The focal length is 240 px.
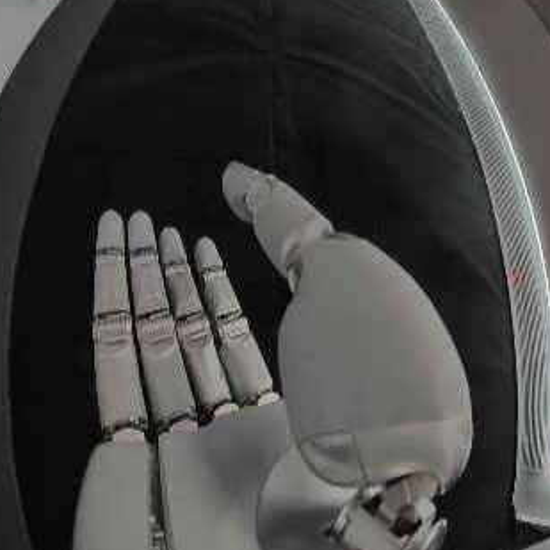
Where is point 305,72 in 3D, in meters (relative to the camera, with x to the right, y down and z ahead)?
(0.110, -0.602, 0.763)

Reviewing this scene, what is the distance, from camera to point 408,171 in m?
0.844

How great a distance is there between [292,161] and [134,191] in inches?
17.57

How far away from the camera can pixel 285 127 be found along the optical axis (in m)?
0.696

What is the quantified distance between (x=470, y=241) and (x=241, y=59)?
1186 mm

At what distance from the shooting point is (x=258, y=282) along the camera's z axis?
595 millimetres

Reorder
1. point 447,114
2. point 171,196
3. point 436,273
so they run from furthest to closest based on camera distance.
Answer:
point 447,114, point 436,273, point 171,196

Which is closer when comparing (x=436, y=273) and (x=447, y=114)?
(x=436, y=273)

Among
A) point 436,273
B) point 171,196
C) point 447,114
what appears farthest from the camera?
point 447,114

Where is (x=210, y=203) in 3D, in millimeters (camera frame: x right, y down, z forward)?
(-163, -144, 587)

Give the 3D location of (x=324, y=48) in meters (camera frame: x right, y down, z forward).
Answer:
(0.208, -0.760, 0.823)

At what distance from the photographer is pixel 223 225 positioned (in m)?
0.589

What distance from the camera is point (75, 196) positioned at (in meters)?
0.466

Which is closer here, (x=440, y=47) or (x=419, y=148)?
(x=419, y=148)

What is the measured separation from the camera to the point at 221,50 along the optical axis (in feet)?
2.198

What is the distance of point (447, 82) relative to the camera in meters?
1.178

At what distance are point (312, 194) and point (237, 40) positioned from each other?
0.545 meters

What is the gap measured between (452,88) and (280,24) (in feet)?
4.255

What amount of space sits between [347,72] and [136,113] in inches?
32.25

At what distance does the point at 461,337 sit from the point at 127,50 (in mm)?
1517

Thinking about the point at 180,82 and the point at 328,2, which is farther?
the point at 328,2

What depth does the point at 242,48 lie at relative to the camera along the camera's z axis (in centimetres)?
69.8

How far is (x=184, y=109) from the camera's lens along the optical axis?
601 millimetres
